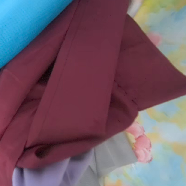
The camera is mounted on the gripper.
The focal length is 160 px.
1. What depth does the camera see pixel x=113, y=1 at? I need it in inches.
approx. 5.8 inches
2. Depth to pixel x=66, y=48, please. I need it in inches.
approx. 4.4 inches
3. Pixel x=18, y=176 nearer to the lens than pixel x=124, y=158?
yes
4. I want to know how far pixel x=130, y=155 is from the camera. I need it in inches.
approx. 7.4 inches
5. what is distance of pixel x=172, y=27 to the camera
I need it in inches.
approx. 7.4 inches
